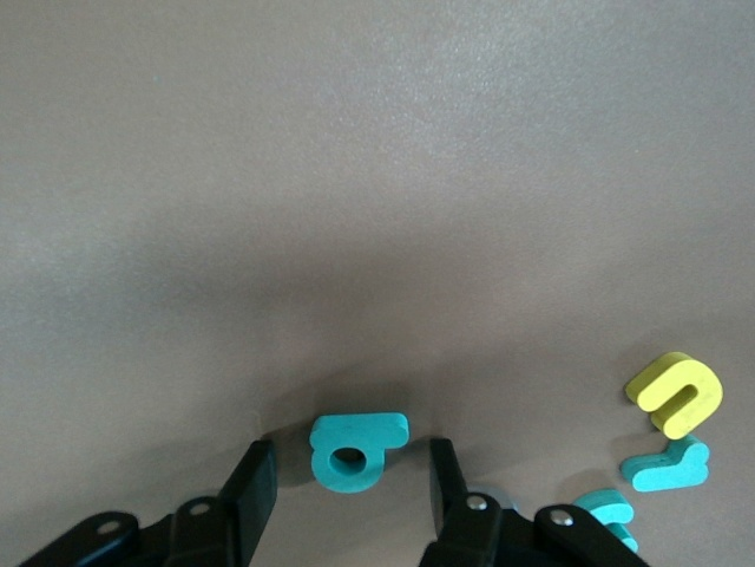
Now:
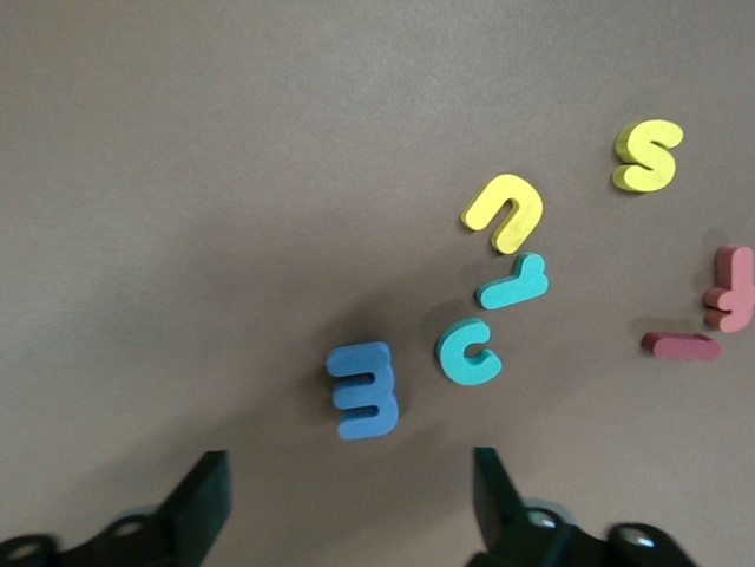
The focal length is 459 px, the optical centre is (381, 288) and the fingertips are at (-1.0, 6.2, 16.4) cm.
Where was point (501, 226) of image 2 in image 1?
[674, 410]
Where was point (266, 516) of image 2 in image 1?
out of view
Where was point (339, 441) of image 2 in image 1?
out of view
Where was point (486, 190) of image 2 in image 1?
[668, 372]
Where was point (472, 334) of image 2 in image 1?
[614, 513]
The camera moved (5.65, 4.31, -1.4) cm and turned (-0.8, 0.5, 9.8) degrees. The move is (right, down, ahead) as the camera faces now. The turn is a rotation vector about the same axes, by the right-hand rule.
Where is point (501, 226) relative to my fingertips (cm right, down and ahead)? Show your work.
In image 1: (674, 410)
Lens distortion: small
Without the rotation = (674, 410) rotated by (0.8, -0.5, -9.8) degrees = (683, 352)
Parallax in x = 683 − 501 = 182 px
Pixels from centre = 683 − 381 = 302 px
Depth = (focal length × move right − pixels from centre × move ahead) ÷ parallax = (459 × 5.65 − 302 × (-1.4)) ÷ 182 = (2593.35 − (-422.8)) ÷ 182 = 3016.15 ÷ 182 = 16.6 cm
Right of the camera = (x − centre x) × depth ÷ focal length = (501 − 381) × 16.6 ÷ 459 = 4.3 cm
Down from the camera = (y − centre y) × depth ÷ focal length = (226 − 288) × 16.6 ÷ 459 = -2.2 cm
From the fingertips = (right, down, depth) − fingertips = (4.3, -2.2, 16.6) − (-1.0, 6.2, 16.4) = (5.3, -8.4, 0.2) cm
Between the fingers? no
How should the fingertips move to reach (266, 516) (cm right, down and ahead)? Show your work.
In image 1: out of view, so can't triangulate
Estimated depth ≈ 19.2 cm
Right of the camera = (x − centre x) × depth ÷ focal length = (266 − 381) × 19.2 ÷ 459 = -4.8 cm
Down from the camera = (y − centre y) × depth ÷ focal length = (516 − 288) × 19.2 ÷ 459 = 9.5 cm
From the fingertips = (right, down, depth) − fingertips = (-4.8, 9.5, 19.2) − (-1.0, 6.2, 16.4) = (-3.8, 3.3, 2.8) cm
Between the fingers? no
